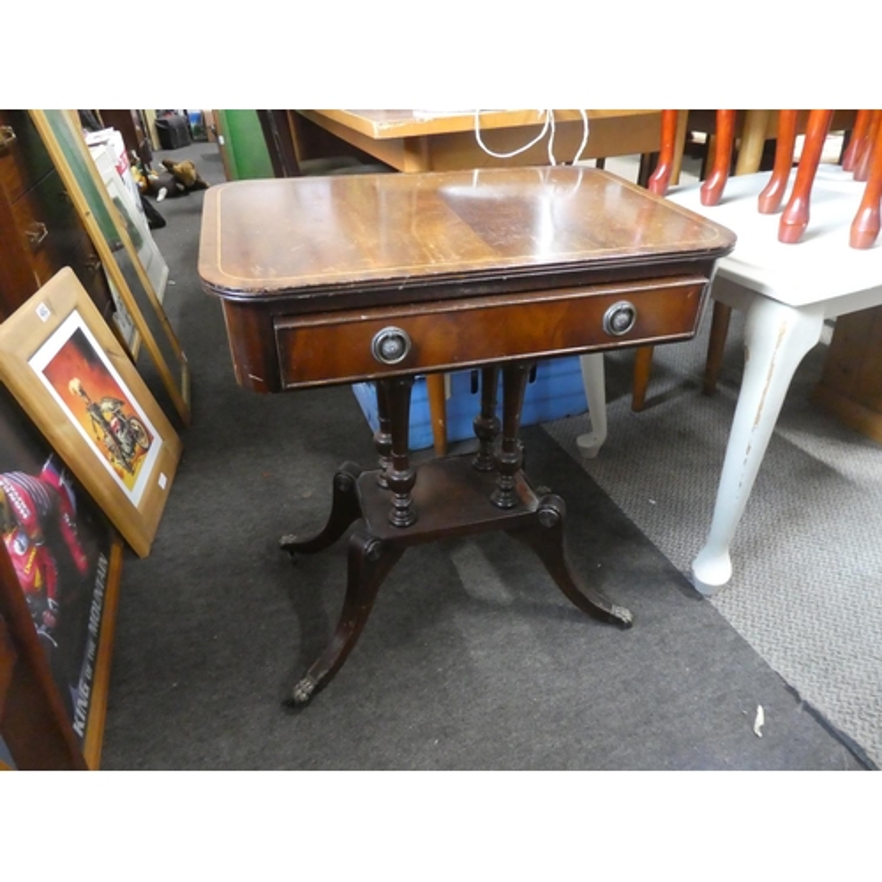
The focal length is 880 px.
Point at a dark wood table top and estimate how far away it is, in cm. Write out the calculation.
Position in the image: (438, 235)
Edge pixels: (200, 251), (724, 230)
Span in pixels = √((724 - 200)² + (251 - 230)²) = 524 px
Actual span ≈ 69.0 cm
Distance = focal length × actual span / span in pixels = 880 × 69.0 / 524 = 115.9 cm
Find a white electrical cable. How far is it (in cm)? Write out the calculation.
Position in the image: (535, 140)
Edge pixels: (477, 138), (586, 136)
Span in pixels = √((586 - 477)² + (138 - 136)²) = 109 px
Actual span ≈ 20.4 cm
Distance = focal length × actual span / span in pixels = 880 × 20.4 / 109 = 164.7 cm
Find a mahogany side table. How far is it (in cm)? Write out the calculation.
Position in the image: (433, 320)
Edge pixels: (253, 388), (681, 209)
Span in pixels = √((681 - 253)² + (388 - 209)²) = 464 px
Actual span ≈ 60.7 cm
Distance = focal length × actual span / span in pixels = 880 × 60.7 / 464 = 115.1 cm
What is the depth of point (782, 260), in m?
1.36
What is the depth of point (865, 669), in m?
1.46
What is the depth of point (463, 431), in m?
2.02
